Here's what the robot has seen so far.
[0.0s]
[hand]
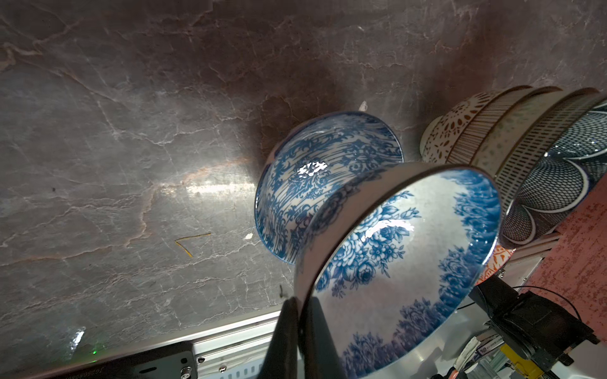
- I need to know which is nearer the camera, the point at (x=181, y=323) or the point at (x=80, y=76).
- The point at (x=80, y=76) is in front.
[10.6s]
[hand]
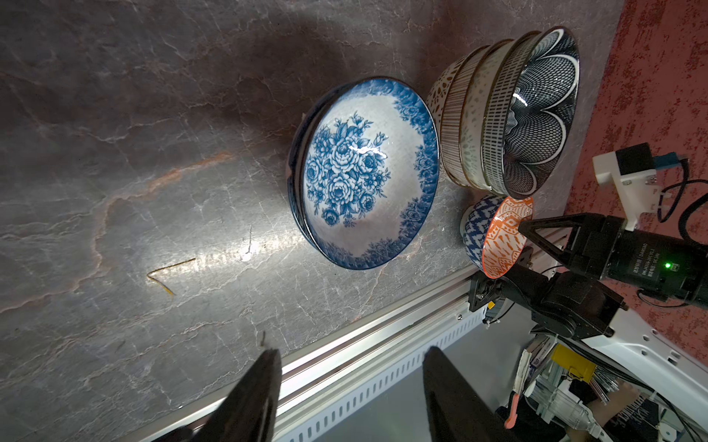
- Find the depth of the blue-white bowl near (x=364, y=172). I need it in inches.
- It's 8 in away.
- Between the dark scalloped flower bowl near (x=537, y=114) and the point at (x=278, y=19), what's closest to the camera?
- the point at (x=278, y=19)
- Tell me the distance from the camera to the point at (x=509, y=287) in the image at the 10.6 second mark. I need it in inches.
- The point at (x=509, y=287) in the image at the 10.6 second mark sits about 17 in away.
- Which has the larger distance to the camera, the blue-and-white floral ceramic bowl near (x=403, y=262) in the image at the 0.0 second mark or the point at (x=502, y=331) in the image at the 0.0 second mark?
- The farther one is the point at (x=502, y=331) in the image at the 0.0 second mark.
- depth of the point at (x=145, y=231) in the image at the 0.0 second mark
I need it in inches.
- 7 in or so.
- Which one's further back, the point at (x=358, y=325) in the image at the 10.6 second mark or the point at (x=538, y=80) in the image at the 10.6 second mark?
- The point at (x=358, y=325) in the image at the 10.6 second mark sits farther back.
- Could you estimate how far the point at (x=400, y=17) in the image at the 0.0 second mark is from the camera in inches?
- Approximately 7 in.
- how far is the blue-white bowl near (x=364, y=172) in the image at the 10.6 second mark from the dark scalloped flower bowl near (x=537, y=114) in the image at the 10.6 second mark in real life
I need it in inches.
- 7 in
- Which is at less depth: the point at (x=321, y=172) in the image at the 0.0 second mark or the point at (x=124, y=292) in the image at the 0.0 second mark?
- Looks like the point at (x=321, y=172) in the image at the 0.0 second mark.
